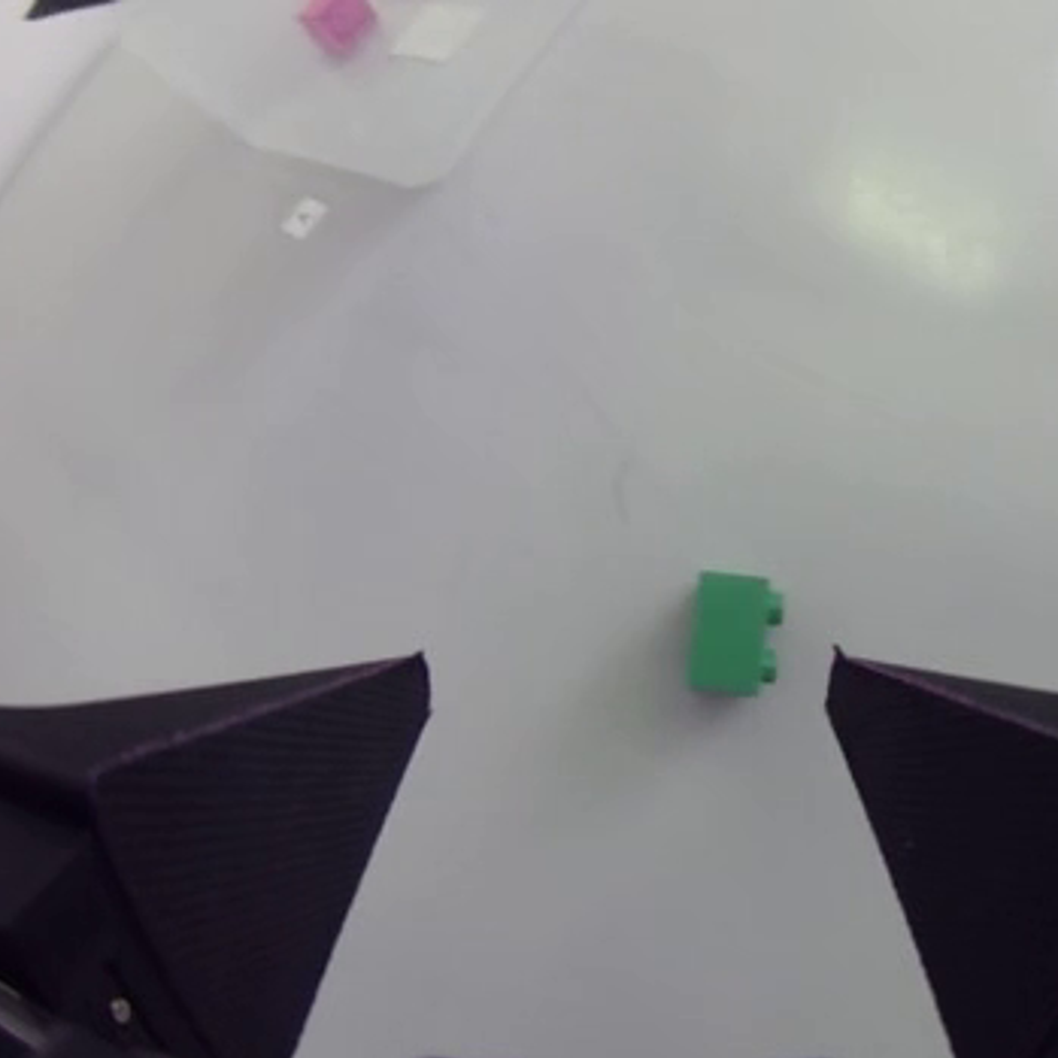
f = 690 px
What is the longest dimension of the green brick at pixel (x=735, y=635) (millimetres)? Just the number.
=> 32
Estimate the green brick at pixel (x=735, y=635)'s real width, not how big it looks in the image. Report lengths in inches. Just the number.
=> 0.8
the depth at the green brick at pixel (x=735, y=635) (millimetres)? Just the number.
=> 176
